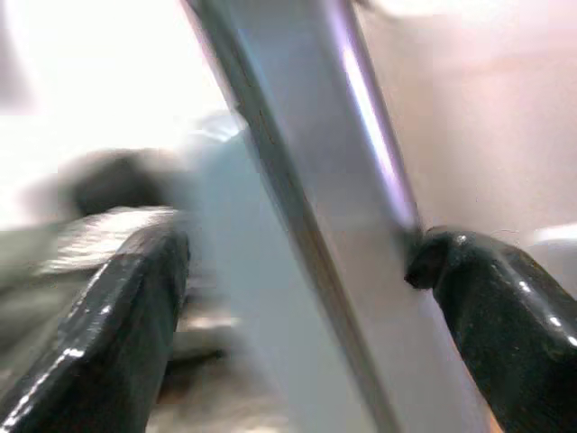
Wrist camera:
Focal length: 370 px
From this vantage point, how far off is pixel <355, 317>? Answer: 0.109 m
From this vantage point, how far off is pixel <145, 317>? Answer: 0.069 m
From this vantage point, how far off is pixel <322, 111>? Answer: 0.093 m
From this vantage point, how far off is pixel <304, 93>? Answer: 0.092 m
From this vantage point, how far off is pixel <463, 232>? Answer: 0.088 m
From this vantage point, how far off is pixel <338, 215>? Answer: 0.100 m
